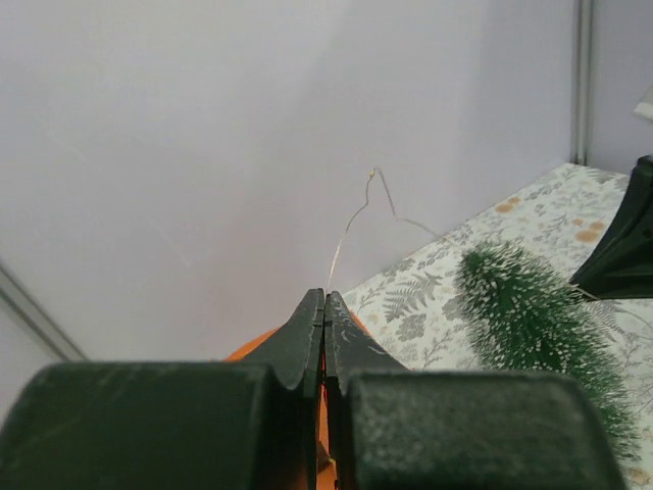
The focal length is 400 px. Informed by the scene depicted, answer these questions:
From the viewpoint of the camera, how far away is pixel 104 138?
0.562 meters

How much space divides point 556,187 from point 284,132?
688 millimetres

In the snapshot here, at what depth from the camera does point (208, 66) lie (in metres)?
0.586

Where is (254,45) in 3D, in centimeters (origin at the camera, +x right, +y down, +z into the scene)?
(-11.2, -31.0, 60.2)

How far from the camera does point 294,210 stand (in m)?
0.740

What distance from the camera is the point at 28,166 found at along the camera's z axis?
536mm

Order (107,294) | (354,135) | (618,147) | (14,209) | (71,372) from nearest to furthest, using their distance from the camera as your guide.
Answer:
(71,372), (14,209), (107,294), (354,135), (618,147)

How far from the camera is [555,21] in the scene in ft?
2.745

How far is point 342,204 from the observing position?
780mm

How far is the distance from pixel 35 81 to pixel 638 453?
871 mm

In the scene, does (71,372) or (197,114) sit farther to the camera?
(197,114)

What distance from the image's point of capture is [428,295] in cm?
78.5

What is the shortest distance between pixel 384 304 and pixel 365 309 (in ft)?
0.126

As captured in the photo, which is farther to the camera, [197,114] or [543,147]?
[543,147]

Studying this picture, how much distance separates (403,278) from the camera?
853mm

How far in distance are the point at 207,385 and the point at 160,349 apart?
77.7 cm

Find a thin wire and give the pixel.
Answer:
[352, 219]

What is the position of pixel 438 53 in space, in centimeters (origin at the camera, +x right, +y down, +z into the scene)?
(20.7, -36.7, 74.2)
